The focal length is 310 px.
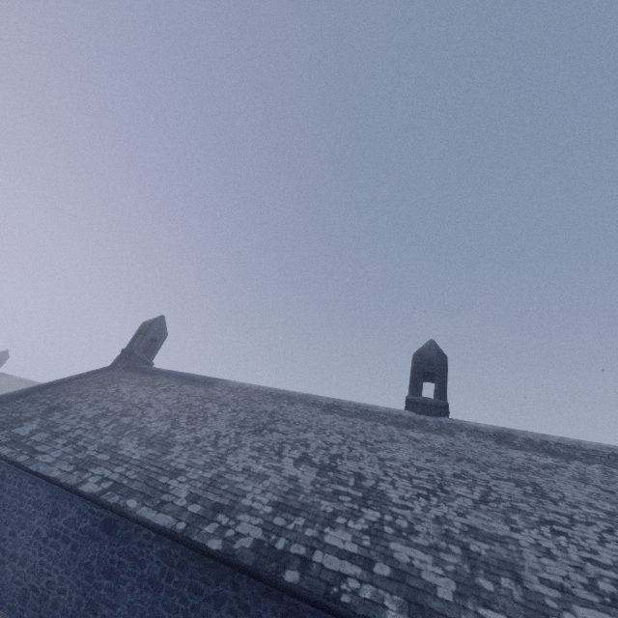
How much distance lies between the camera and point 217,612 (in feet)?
21.7

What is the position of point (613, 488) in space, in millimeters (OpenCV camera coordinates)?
(9174, 5394, 9305)

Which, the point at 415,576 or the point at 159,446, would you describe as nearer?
the point at 415,576

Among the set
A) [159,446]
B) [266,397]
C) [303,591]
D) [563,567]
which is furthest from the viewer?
[266,397]

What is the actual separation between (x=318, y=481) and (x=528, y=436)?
28.3 ft

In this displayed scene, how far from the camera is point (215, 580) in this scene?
6.95 meters

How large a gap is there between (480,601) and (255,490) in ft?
19.1

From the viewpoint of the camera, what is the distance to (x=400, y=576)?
6512 millimetres

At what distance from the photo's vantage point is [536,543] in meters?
7.38

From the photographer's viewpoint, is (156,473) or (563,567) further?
(156,473)

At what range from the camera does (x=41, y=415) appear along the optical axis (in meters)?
14.0

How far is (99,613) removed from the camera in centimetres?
727

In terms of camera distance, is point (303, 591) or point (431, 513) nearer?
point (303, 591)

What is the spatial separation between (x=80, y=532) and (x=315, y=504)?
658 cm

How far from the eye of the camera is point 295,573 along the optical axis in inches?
260

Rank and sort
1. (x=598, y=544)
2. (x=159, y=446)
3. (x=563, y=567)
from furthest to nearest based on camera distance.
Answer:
(x=159, y=446) → (x=598, y=544) → (x=563, y=567)

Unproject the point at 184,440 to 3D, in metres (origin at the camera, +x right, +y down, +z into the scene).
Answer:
(-4.72, 5.02, 11.77)

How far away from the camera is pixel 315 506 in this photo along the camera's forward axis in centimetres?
845

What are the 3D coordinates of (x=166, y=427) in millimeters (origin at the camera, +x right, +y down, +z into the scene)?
(-5895, 4896, 12789)

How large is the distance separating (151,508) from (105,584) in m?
1.72

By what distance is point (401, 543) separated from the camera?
24.1 ft

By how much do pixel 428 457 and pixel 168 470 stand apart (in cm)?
884

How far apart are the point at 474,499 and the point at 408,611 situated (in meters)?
4.16
